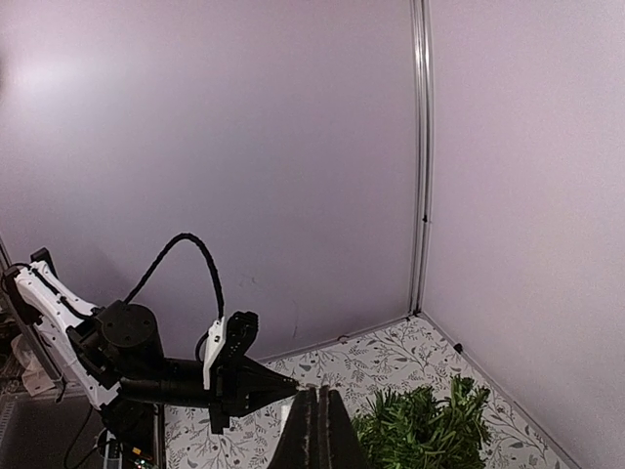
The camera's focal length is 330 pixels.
real distance pixel (460, 200) to pixel (314, 329): 49.0 cm
closer to camera (pixel (460, 200) vs pixel (73, 85)): pixel (73, 85)
pixel (314, 329) distance from viewpoint: 85.9 cm
pixel (228, 103) range from camera: 59.0 cm
camera depth of pixel (307, 73): 61.5 cm
